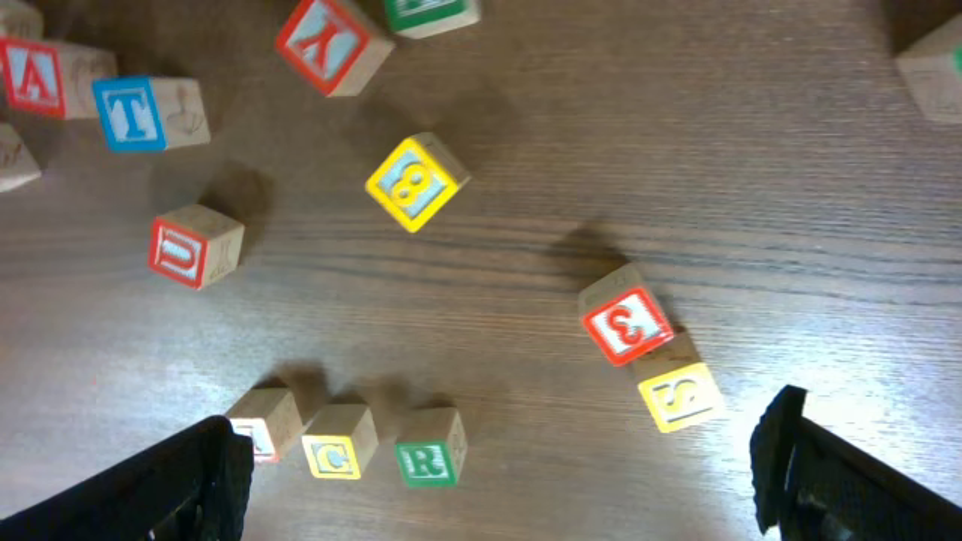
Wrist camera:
> I'd like to know the vertical offset, gripper frame, from my fingers' line to the block near 332,44. Roughly is fine. Reply in plain English.
Aligning the fingers with the block near 332,44, as seen in the wrist camera, takes a vertical move of 3 inches up.
> How far forward is the cube near 423,175, measured from the fingertips along where the gripper points? Roughly is fine. Reply in plain English.
Along where the gripper points, the separation between its tips and the cube near 423,175 is 5 inches.
> Which way is the cube near 423,175 from the fingertips, left or right, and how far? Roughly is fine. Reply in plain English.
Laterally, the cube near 423,175 lies away from the gripper tips by 1 inch left.
> My fingers vs the block near 332,44: how far apart, left to right? Roughly is fine. Reply in plain English.
The side-to-side move that centers the gripper on the block near 332,44 is 2 inches left.
